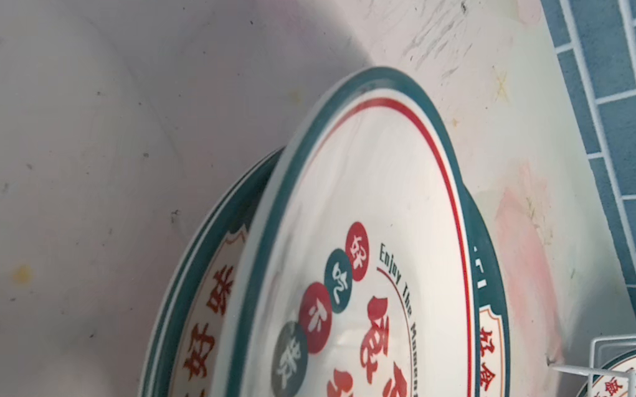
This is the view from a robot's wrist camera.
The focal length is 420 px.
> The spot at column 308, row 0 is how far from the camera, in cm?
Its depth is about 19.5 centimeters.
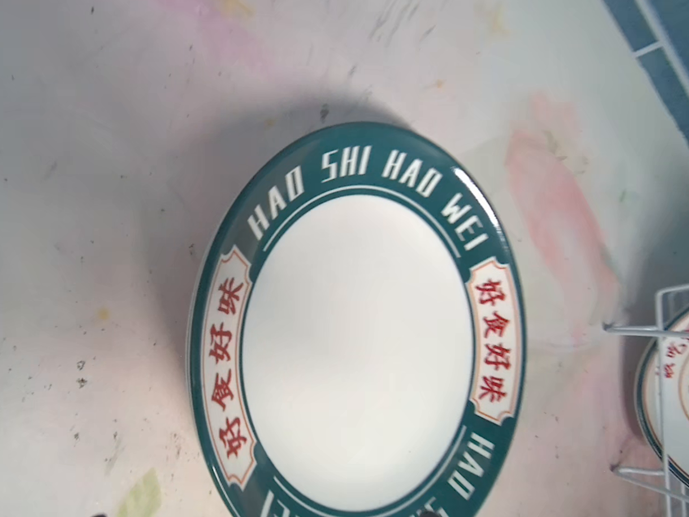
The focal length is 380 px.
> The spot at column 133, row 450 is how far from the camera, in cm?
Its depth is about 13.6 centimeters.
